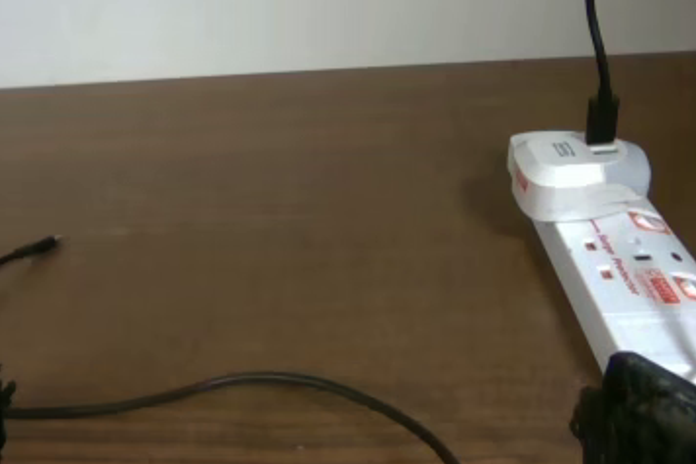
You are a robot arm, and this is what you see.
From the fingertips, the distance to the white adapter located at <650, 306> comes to 26.1 cm.
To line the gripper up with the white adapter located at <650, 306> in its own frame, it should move 16.3 cm to the right and 11.9 cm down.
